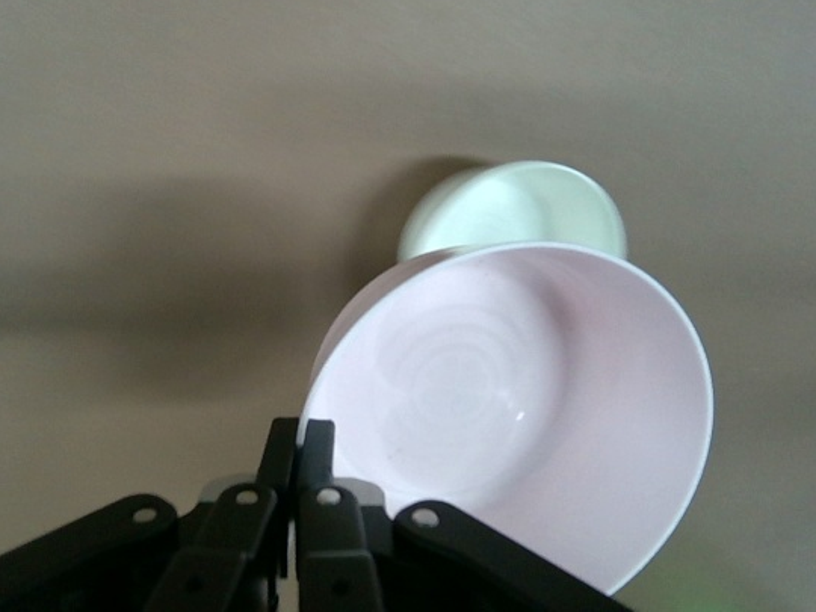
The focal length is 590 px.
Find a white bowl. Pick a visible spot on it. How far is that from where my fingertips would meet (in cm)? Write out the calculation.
Where the fingertips would meet: at (301, 477), depth: about 16.4 cm
White bowl: at (511, 204), depth: about 31.0 cm
Ahead = object depth - fingertip depth = 31.0 - 16.4 = 14.6 cm
Right of the fingertips: about 10.2 cm
Down from the fingertips: about -8.9 cm
Distance = sqrt(ahead^2 + right^2 + down^2) = sqrt(14.6^2 + 10.2^2 + (-8.9)^2) = 19.9 cm
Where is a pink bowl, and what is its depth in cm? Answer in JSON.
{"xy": [516, 408], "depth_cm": 19.7}
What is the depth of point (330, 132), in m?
0.292
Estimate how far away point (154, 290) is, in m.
0.295
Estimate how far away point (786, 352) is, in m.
0.417
